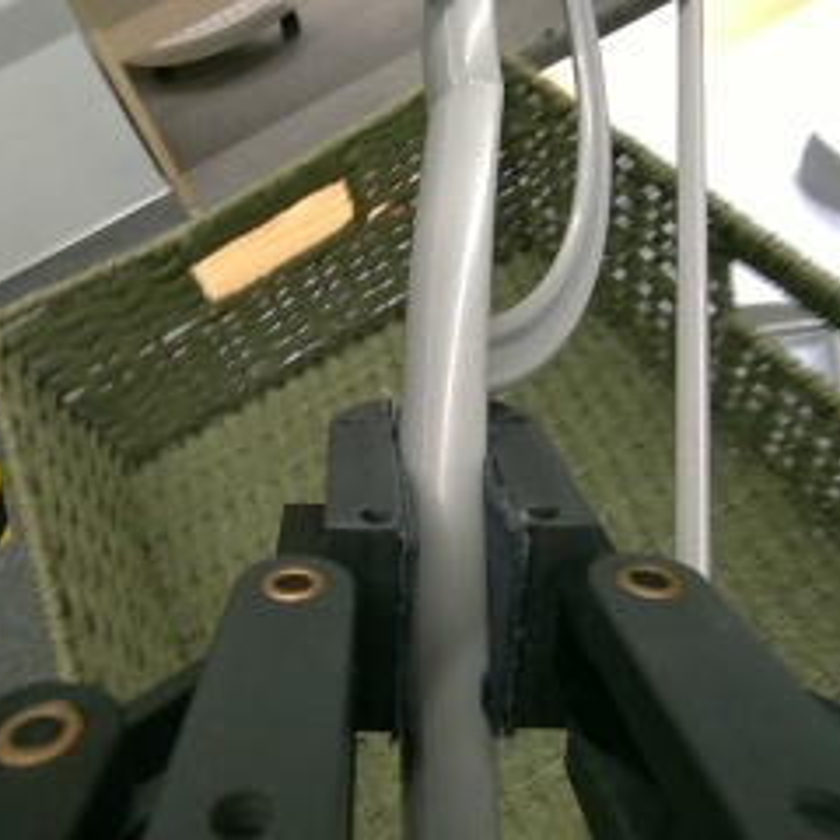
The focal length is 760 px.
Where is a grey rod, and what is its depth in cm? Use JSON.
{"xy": [449, 778], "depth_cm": 8.3}
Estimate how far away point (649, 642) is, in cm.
6.4
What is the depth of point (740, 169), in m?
0.414
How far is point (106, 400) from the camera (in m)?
0.363
